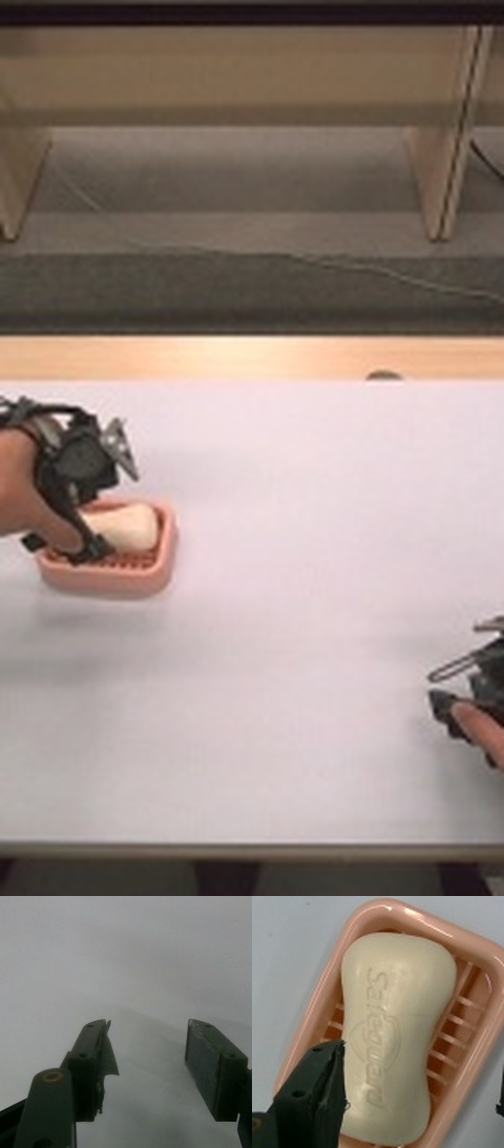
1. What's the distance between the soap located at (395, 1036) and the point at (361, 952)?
~3.9 cm.
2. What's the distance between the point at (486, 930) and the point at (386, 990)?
~7.2 cm.
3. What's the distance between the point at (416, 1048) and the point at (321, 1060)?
~6.1 cm.
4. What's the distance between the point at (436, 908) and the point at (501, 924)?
~3.5 cm.
